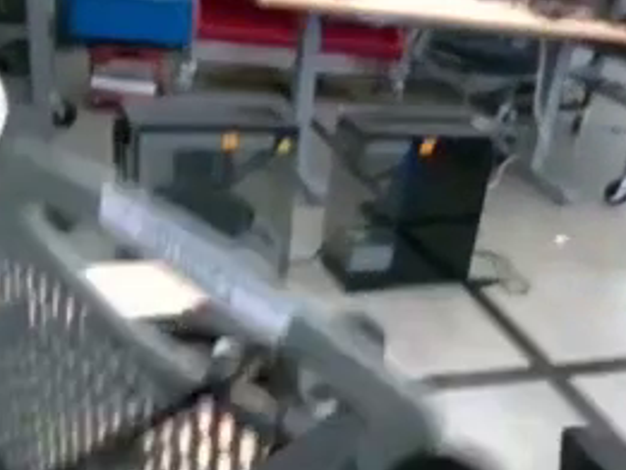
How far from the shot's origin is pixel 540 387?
234.8 cm

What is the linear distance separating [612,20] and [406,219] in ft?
5.584

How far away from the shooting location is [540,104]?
4.089 meters

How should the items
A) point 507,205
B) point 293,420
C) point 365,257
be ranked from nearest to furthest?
point 293,420 → point 365,257 → point 507,205

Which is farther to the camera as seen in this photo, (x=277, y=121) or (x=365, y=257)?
(x=365, y=257)

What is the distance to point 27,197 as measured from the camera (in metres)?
0.344

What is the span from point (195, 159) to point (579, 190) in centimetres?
235.8

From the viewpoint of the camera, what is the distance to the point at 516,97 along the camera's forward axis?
177.56 inches

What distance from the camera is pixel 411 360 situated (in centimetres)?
240.7

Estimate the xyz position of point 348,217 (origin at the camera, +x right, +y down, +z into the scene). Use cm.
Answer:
(14.2, -6.1, 291.1)

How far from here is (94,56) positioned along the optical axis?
449.0 cm

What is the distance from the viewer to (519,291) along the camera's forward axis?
2915 millimetres

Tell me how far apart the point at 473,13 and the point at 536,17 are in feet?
1.027

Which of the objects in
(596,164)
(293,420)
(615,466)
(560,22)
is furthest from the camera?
(596,164)

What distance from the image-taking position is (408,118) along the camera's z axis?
9.688ft

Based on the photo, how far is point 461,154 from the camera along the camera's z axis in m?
2.874

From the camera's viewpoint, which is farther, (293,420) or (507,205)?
(507,205)

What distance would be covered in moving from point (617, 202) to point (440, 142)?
1.587 meters

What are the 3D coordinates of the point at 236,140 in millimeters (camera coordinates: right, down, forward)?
(-235, -294, 2551)

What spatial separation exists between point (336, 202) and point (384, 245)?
0.249 meters

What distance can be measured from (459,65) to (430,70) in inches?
6.99

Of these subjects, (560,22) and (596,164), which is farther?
(596,164)

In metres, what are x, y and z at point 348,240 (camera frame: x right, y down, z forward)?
(0.141, 0.027, 2.901)
